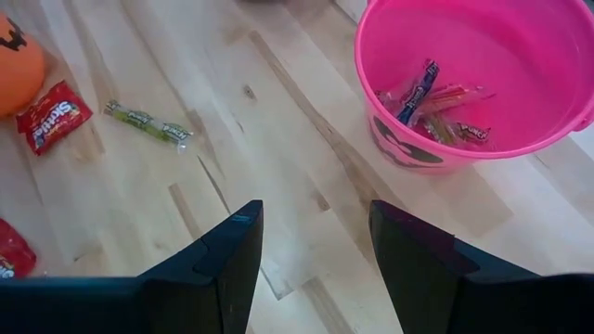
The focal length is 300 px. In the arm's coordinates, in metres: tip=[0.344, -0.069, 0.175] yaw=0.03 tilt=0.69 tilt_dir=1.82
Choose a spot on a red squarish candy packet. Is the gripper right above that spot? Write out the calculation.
Red squarish candy packet: at (57, 115)
Spot straight below the gripper: (341, 244)
Offset right in the image: about -0.319 m
Offset up in the image: about 0.144 m
Image right, in the arm's axes = (cos(yaw), sin(yaw)) = (cos(0.03), sin(0.03)) = (1.000, 0.030)
Image up, in the arm's axes = (-sin(yaw), cos(yaw)) = (-0.030, 1.000)
Move = offset right * image right + offset up * image up = -0.319 * (1.000, 0.030) + 0.144 * (-0.030, 1.000) = (-0.323, 0.134) m
New position = tip + move = (0.344, -0.069) + (-0.323, 0.134) = (0.021, 0.065) m
Distance to move = sqrt((-0.323)^2 + 0.134^2) = 0.350 m
Lined up (within 0.02 m)? 0.350 >= 0.02, so no
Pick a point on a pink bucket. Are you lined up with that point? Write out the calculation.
Pink bucket: at (512, 45)
Spot straight below the gripper: (341, 244)
Offset right in the image: about 0.140 m
Offset up in the image: about 0.145 m
Image right, in the arm's axes = (cos(yaw), sin(yaw)) = (cos(0.03), sin(0.03)) = (1.000, 0.030)
Image up, in the arm's axes = (-sin(yaw), cos(yaw)) = (-0.030, 1.000)
Move = offset right * image right + offset up * image up = 0.140 * (1.000, 0.030) + 0.145 * (-0.030, 1.000) = (0.136, 0.149) m
New position = tip + move = (0.344, -0.069) + (0.136, 0.149) = (0.480, 0.080) m
Distance to move = sqrt(0.136^2 + 0.149^2) = 0.202 m
Lined up (within 0.02 m)? 0.202 >= 0.02, so no
